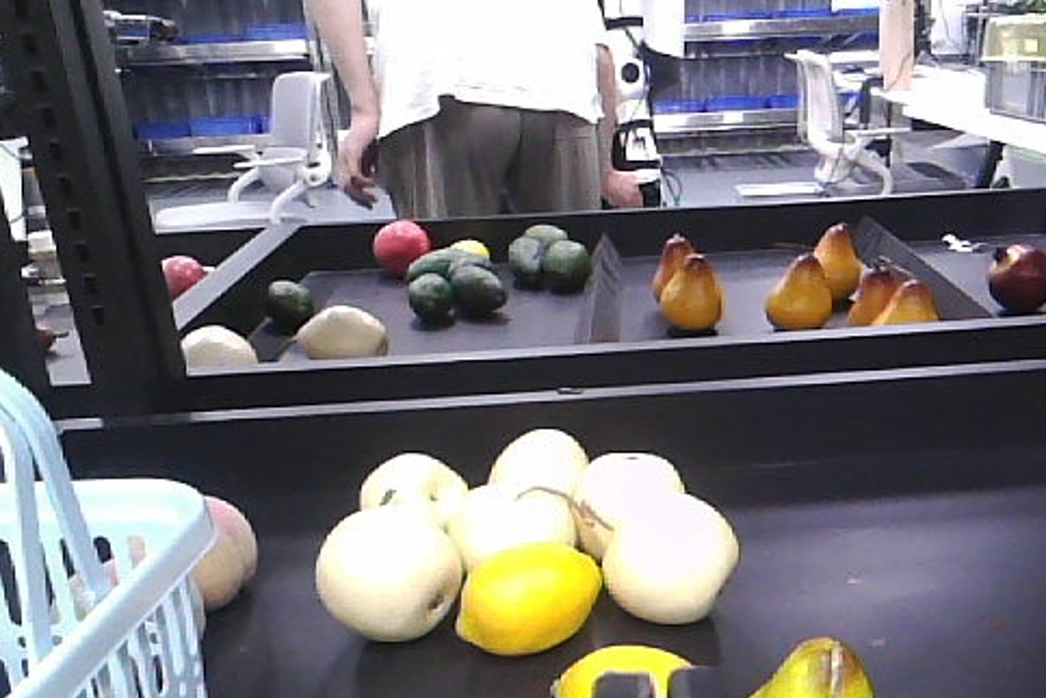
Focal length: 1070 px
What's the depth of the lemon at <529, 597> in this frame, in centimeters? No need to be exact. 63 cm, roughly.
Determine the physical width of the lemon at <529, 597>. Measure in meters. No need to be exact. 0.07 m, roughly.
